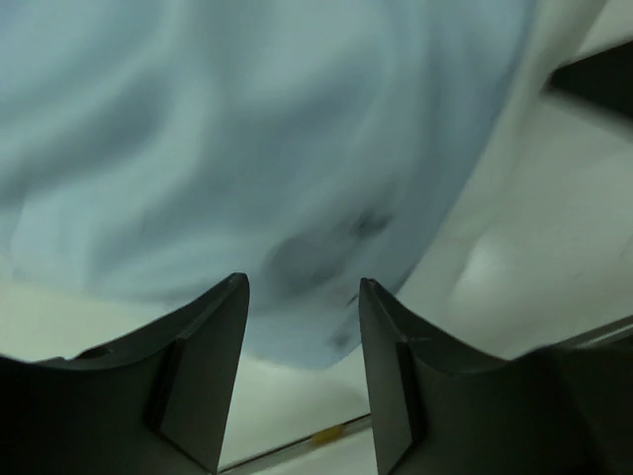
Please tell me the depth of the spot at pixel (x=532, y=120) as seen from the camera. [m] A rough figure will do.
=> 0.34
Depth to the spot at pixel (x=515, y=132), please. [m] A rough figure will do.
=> 0.35
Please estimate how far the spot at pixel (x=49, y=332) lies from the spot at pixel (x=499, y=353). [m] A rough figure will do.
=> 0.45
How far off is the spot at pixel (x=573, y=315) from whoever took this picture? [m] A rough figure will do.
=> 0.38
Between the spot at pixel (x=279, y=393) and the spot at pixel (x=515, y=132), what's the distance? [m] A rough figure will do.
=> 0.33
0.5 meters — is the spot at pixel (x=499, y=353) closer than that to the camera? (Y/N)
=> Y
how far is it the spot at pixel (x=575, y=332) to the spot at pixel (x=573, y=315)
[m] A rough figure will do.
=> 0.02
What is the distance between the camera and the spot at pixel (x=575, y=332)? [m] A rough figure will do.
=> 0.38
